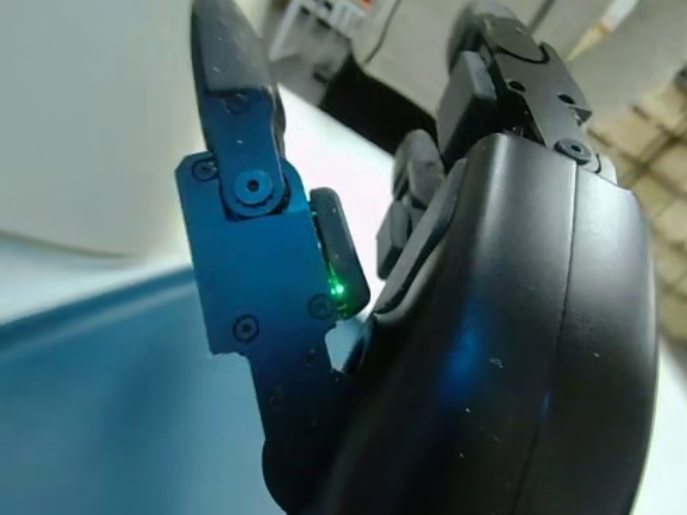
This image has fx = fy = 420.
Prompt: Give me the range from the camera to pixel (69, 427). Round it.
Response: approximately 16 centimeters

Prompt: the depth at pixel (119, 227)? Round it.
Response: approximately 22 centimeters

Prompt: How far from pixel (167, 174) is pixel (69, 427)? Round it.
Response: approximately 11 centimeters

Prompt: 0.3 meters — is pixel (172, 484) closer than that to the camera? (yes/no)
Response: yes

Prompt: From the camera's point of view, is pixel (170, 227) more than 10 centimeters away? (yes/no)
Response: yes

